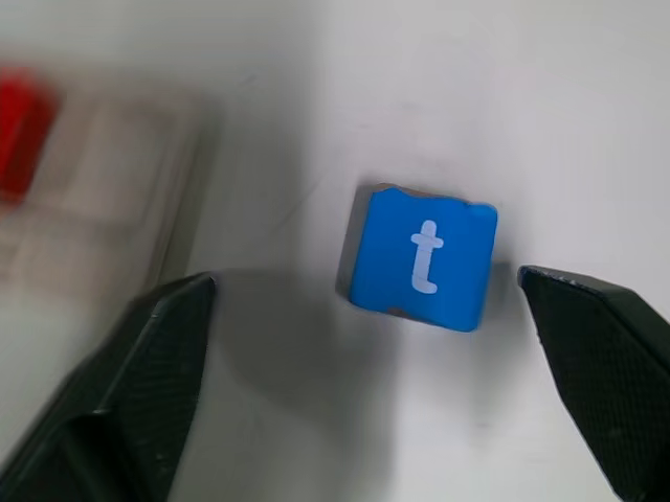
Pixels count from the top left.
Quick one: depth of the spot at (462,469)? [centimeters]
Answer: Estimated at 10.5 centimeters.
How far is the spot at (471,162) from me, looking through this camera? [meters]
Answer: Maybe 0.120 meters.
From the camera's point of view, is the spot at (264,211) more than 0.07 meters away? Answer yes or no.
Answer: yes
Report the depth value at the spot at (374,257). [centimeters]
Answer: Maybe 10.3 centimeters.
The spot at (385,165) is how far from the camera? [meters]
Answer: Close to 0.119 meters.
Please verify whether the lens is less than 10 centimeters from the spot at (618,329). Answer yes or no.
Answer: yes
